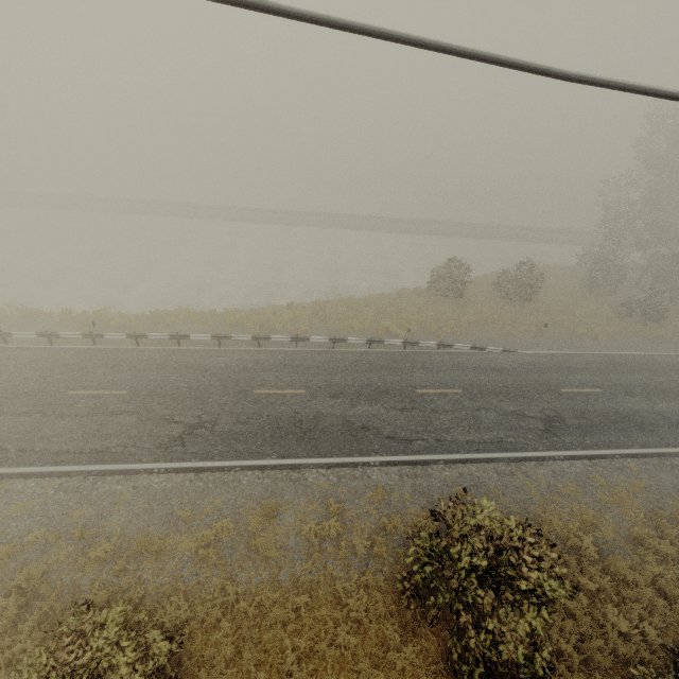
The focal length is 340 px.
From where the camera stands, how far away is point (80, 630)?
260 inches

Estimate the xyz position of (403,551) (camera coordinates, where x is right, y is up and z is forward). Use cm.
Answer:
(182, -599, 960)

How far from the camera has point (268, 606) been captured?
28.5 feet

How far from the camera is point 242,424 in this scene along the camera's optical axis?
13227mm

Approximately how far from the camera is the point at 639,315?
25.2 meters

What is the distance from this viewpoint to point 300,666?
7676 mm

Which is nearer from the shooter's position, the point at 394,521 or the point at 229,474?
the point at 394,521

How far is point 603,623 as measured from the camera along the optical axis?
894cm

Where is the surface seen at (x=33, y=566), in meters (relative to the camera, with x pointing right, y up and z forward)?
(-7.99, -5.91, 8.86)

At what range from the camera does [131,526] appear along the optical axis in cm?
989

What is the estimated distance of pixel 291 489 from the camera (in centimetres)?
1132

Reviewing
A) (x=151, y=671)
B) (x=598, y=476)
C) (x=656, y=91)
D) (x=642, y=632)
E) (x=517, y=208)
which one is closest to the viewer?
(x=656, y=91)

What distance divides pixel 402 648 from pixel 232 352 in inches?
528

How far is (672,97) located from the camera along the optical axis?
3.08m

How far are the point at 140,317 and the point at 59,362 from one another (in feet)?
17.3

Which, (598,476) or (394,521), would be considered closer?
(394,521)

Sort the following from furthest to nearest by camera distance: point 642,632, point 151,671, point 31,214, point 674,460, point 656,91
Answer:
point 31,214 → point 674,460 → point 642,632 → point 151,671 → point 656,91

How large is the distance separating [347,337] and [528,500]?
412 inches

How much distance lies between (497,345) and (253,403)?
1485 cm

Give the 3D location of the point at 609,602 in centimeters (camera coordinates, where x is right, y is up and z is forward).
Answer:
(744, -724, 936)

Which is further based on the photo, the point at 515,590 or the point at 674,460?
the point at 674,460
